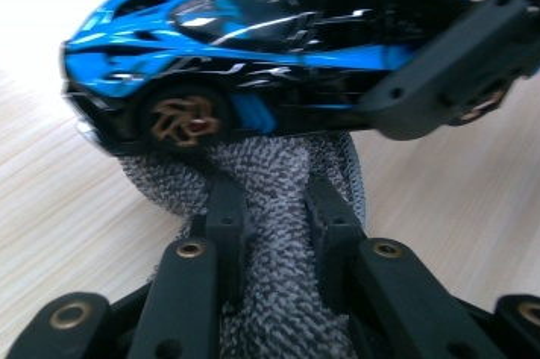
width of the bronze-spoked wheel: 0.023m
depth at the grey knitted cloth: 0.072m
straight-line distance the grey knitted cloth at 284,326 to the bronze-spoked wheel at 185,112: 0.057m
